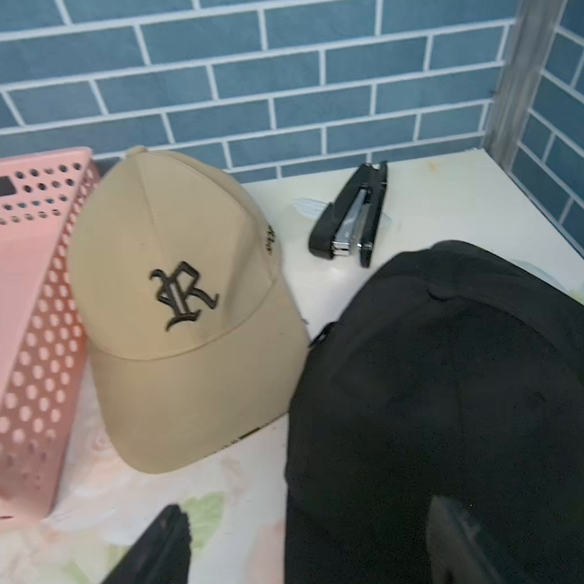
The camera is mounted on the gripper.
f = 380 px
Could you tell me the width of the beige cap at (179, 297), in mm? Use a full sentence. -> The estimated width of the beige cap at (179, 297) is 165 mm.
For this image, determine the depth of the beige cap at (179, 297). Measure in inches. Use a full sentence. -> Relative to the camera, the beige cap at (179, 297) sits at a depth of 11.2 in.
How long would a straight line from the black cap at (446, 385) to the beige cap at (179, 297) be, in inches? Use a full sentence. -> The black cap at (446, 385) and the beige cap at (179, 297) are 7.6 in apart.
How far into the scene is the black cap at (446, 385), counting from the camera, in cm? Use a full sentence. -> The camera is separated from the black cap at (446, 385) by 19.2 cm.
